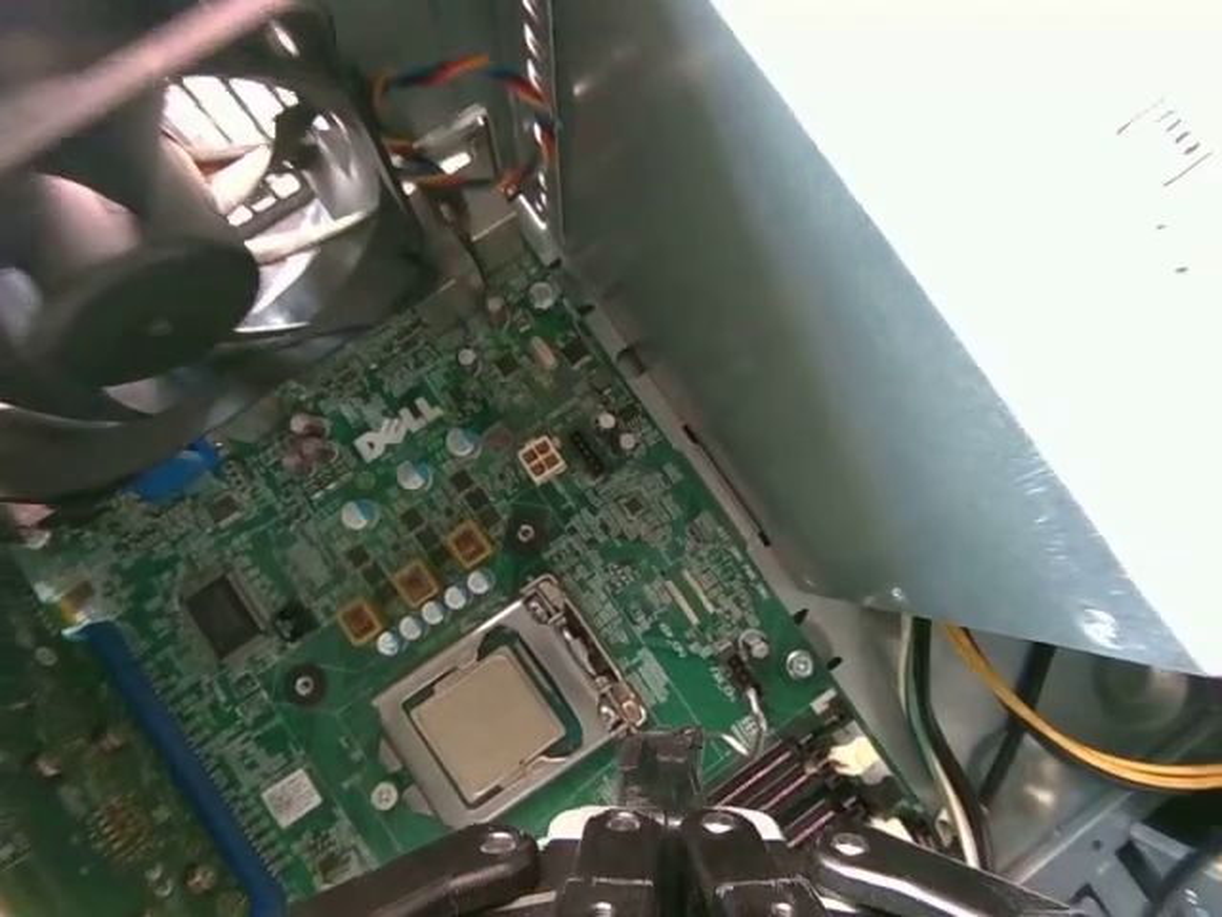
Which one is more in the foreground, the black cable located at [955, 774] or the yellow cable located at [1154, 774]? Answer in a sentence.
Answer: Between the black cable located at [955, 774] and the yellow cable located at [1154, 774], the lens is nearest to the yellow cable.
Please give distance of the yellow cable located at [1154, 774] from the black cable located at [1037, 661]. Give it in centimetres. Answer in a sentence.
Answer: The direct distance between the yellow cable located at [1154, 774] and the black cable located at [1037, 661] works out to 6.2cm.
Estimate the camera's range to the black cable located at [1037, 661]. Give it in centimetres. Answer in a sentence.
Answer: From where the picture was taken, the black cable located at [1037, 661] is about 23.2cm away.
